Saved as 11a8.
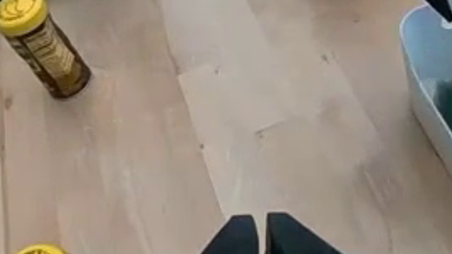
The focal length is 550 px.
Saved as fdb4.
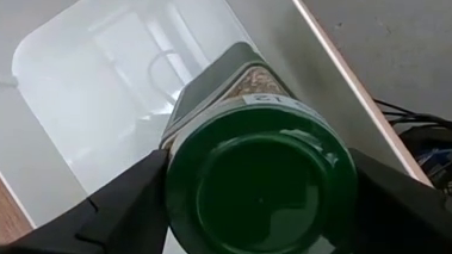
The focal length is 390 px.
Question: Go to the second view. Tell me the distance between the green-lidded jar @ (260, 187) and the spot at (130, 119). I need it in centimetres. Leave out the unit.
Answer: 14.2

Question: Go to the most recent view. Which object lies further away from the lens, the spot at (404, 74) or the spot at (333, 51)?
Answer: spot at (404, 74)

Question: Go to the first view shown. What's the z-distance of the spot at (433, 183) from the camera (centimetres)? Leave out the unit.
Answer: 41.0

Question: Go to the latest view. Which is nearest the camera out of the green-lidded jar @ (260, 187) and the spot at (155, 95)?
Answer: green-lidded jar @ (260, 187)

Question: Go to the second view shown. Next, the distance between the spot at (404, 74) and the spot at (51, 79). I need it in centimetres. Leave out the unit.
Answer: 102.6

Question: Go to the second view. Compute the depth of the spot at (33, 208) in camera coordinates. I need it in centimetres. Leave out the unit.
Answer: 16.7

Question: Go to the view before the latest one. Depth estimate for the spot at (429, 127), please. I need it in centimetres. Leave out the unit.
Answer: 41.3

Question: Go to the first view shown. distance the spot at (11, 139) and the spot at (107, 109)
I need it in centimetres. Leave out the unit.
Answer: 10.5

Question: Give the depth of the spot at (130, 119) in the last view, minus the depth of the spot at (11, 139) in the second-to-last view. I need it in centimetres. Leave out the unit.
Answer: -33.0

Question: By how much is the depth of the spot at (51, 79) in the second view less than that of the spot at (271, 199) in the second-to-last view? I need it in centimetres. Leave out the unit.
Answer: 22.5

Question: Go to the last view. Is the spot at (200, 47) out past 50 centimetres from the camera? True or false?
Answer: False

